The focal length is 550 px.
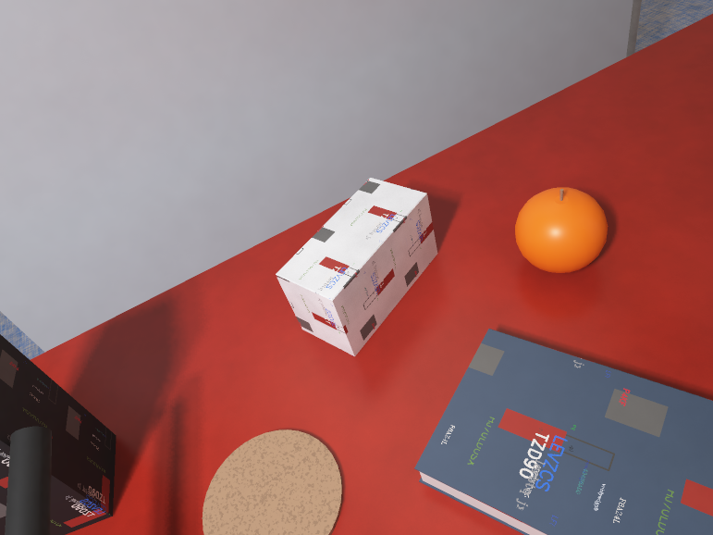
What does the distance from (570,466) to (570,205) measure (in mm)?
197

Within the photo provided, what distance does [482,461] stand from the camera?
354 millimetres

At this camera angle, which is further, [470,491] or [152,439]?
[152,439]

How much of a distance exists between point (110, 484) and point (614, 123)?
59.3 cm

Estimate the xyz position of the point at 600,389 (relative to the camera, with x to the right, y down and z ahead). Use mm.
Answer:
(164, 82, 369)

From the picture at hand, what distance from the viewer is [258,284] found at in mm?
548

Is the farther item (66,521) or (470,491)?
(66,521)

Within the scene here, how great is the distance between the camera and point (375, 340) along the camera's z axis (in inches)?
18.40

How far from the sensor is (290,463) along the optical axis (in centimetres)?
40.3

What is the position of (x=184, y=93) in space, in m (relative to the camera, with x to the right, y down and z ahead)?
(-0.219, -0.222, 0.699)

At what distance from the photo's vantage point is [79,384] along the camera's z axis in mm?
510

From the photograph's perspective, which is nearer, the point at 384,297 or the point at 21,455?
the point at 21,455

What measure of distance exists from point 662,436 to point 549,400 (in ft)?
0.223

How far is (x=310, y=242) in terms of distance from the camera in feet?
1.503

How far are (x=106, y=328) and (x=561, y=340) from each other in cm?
43.2

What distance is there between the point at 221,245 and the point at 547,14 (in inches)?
25.05

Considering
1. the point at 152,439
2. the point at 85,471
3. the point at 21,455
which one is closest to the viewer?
the point at 21,455

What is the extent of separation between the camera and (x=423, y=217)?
18.71 inches

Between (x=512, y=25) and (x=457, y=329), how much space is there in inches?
24.14

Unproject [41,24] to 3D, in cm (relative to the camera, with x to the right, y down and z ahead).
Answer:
(-34.0, -26.2, 59.0)

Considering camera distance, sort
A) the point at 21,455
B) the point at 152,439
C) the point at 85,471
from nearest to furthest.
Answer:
the point at 21,455 → the point at 85,471 → the point at 152,439

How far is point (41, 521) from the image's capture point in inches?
11.76

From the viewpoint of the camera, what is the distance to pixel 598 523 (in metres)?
0.314
